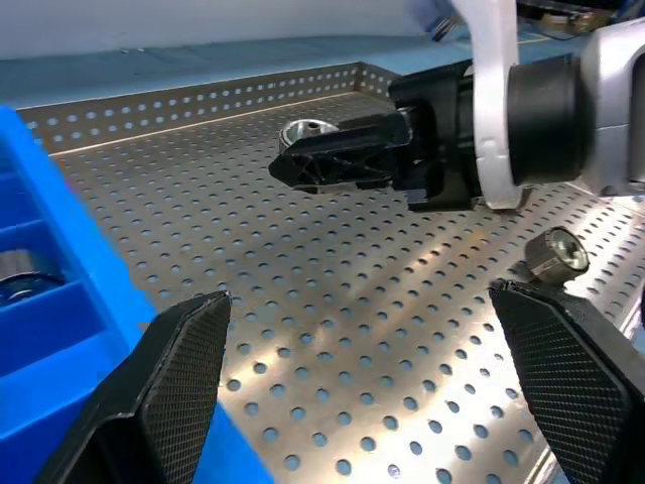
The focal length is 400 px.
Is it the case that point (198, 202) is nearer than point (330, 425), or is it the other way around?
point (330, 425)

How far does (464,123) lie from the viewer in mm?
159

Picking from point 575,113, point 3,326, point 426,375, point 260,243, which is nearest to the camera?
point 575,113

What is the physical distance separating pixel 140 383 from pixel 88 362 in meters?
0.161

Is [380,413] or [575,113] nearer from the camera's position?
[575,113]

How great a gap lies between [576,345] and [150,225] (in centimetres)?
28.0

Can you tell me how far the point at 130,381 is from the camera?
2.54 inches

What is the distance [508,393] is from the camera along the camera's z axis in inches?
8.32

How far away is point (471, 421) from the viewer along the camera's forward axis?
19.6cm

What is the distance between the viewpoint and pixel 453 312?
25.0cm

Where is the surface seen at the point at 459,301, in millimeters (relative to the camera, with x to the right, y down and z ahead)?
(88, 36, 258)

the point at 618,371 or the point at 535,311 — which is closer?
the point at 618,371

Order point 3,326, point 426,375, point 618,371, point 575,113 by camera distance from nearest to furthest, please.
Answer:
point 618,371
point 575,113
point 3,326
point 426,375

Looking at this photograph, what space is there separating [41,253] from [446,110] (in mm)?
228

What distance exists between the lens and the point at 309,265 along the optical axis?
0.889 feet

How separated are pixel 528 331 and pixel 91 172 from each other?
0.363 m

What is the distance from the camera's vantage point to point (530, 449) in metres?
0.188

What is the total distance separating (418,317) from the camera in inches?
9.63

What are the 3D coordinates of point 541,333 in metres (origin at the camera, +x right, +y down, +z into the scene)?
(0.046, 0.018, 0.083)

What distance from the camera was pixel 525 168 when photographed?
0.514 feet

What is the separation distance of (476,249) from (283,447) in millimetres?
208

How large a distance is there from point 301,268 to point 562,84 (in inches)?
7.00

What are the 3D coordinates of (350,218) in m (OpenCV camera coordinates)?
(0.022, -0.022, 0.320)
